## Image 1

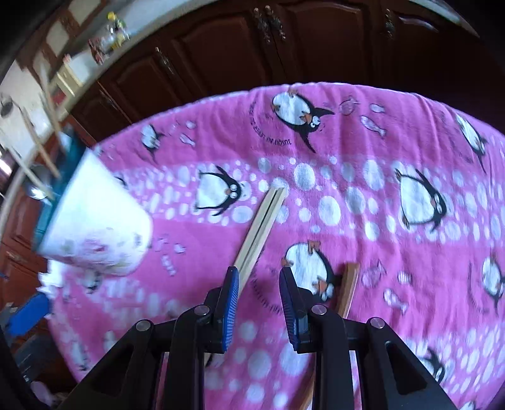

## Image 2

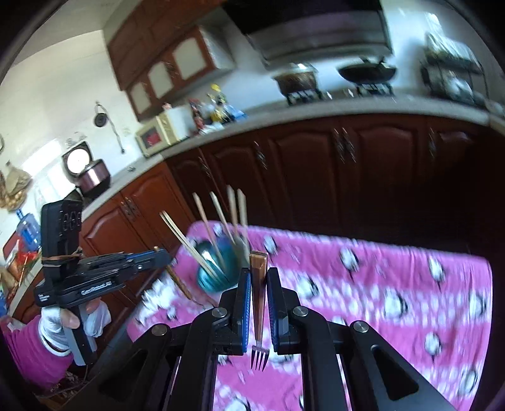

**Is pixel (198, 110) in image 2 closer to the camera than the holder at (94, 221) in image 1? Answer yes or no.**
No

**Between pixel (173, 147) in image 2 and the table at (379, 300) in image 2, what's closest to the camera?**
The table at (379, 300) in image 2

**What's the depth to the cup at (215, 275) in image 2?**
Approx. 379 millimeters

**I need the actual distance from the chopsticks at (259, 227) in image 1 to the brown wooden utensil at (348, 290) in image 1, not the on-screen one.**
Approx. 83 millimeters

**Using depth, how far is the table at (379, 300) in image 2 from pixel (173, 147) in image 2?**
Approx. 1331 millimeters

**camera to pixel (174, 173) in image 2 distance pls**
Approx. 1320 millimeters

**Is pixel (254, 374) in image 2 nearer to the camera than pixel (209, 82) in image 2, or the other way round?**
Pixel (254, 374) in image 2

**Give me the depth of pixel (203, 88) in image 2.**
Approx. 1308 millimeters

